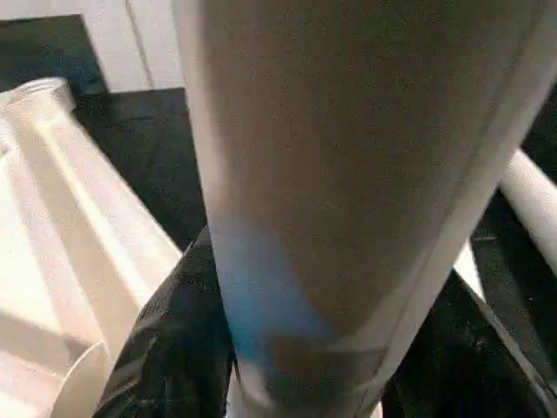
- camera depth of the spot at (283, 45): 3.6 cm.
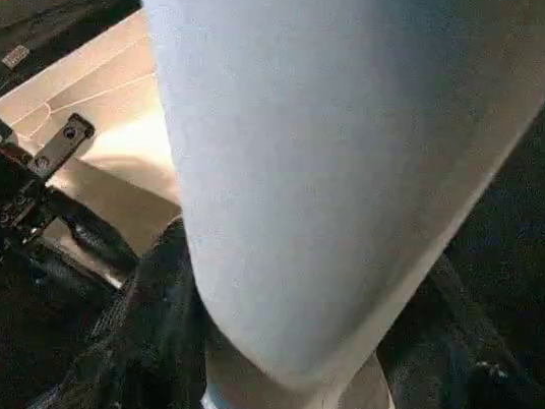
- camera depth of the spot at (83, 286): 21.1 cm.
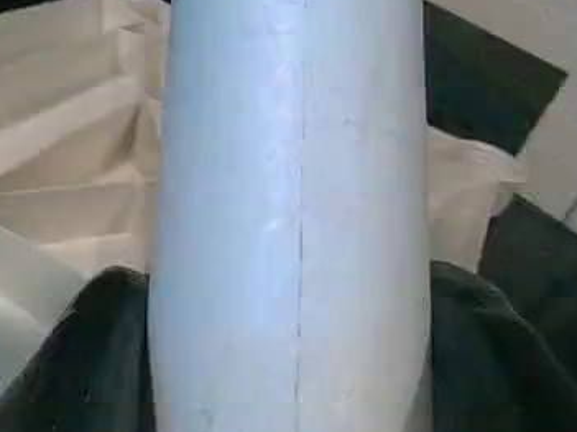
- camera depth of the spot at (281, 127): 8.8 cm.
